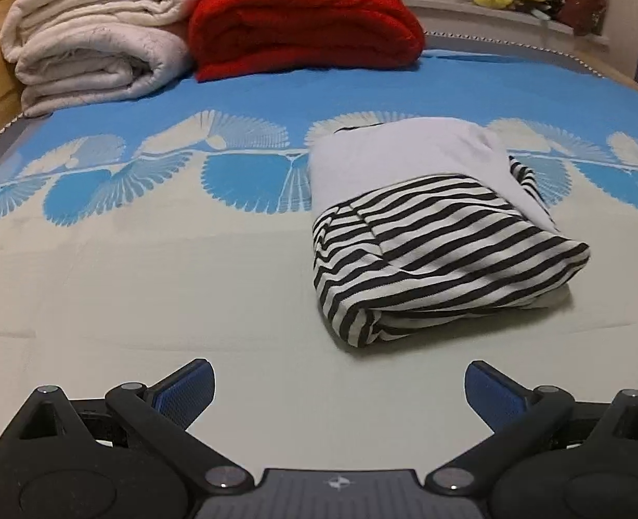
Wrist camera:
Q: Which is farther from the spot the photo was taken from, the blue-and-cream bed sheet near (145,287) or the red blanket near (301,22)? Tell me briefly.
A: Farther: the red blanket
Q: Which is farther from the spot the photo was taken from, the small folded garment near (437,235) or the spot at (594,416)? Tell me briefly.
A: Farther: the small folded garment near (437,235)
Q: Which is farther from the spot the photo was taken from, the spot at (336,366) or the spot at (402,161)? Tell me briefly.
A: Farther: the spot at (402,161)
